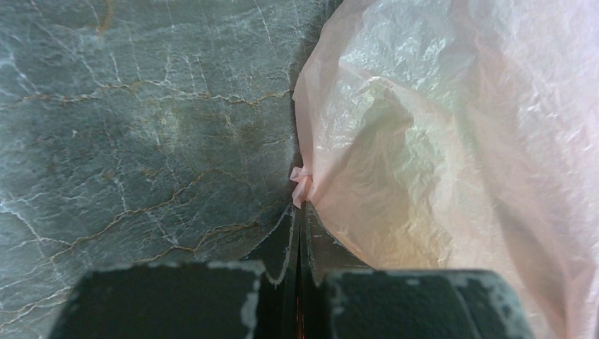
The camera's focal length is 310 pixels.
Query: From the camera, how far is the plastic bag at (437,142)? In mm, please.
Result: Approx. 172 millimetres
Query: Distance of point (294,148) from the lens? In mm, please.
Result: Approx. 144 millimetres
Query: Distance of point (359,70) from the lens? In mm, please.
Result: Approx. 151 millimetres
